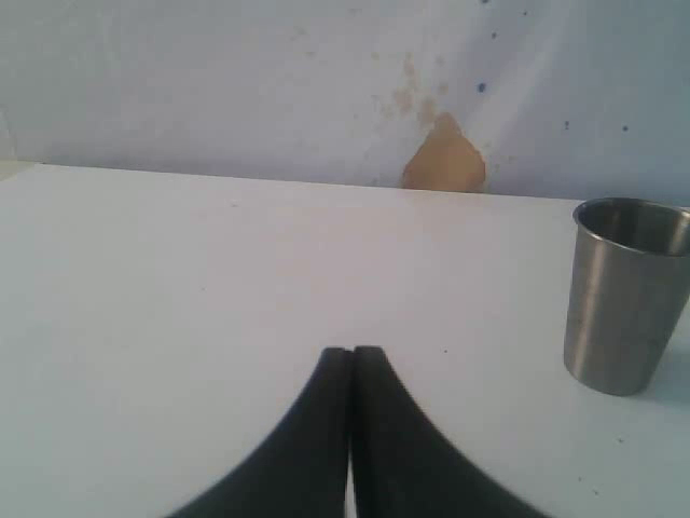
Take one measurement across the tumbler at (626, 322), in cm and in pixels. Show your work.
Actual span: about 13.4 cm
Edges: (621, 395), (635, 199)
Apparent span = sqrt((635 - 621)^2 + (395 - 199)^2) = 196 px
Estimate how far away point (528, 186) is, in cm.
71.9
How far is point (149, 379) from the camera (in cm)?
36.6
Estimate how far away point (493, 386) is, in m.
0.368
